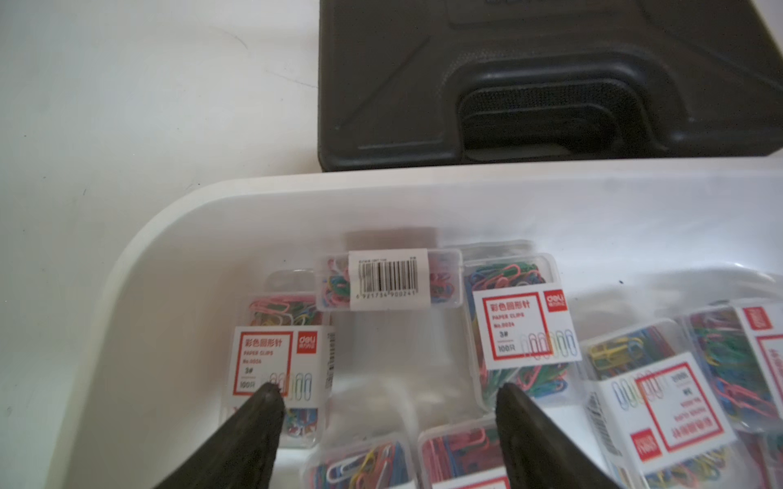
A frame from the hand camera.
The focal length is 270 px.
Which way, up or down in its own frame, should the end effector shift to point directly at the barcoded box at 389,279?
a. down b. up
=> b.
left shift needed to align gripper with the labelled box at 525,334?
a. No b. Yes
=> a.
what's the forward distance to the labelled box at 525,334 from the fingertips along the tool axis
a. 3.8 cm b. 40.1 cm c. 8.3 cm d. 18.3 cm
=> a.
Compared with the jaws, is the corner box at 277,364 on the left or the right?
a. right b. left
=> b.
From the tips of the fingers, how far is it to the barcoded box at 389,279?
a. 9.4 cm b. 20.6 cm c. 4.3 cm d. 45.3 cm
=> c.
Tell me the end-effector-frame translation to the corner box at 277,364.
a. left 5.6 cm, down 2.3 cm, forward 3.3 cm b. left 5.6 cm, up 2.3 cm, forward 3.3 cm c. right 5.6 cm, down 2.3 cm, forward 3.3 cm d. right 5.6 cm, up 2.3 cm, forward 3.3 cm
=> a.
